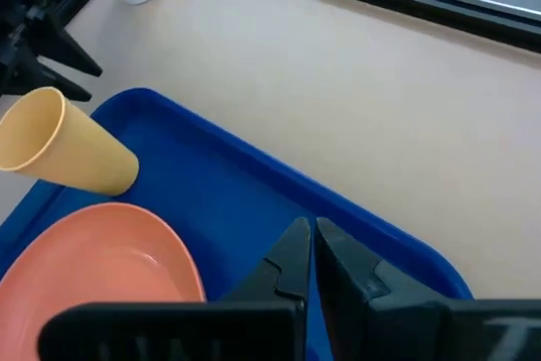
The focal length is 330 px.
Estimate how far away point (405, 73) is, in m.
0.314
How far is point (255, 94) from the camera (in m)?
0.353
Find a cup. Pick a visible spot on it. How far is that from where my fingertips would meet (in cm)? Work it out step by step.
Where the fingertips would meet: pixel (318, 235), depth ≈ 10.9 cm
Cup: pixel (51, 145), depth ≈ 26.4 cm
Ahead = object depth - fingertip depth = 26.4 - 10.9 = 15.5 cm
Right of the fingertips ≈ -20.2 cm
Down from the fingertips ≈ -4.6 cm
Distance = √(ahead² + right² + down²) = √(15.5² + (-20.2)² + (-4.6)²) = 25.9 cm
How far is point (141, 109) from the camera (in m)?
0.386
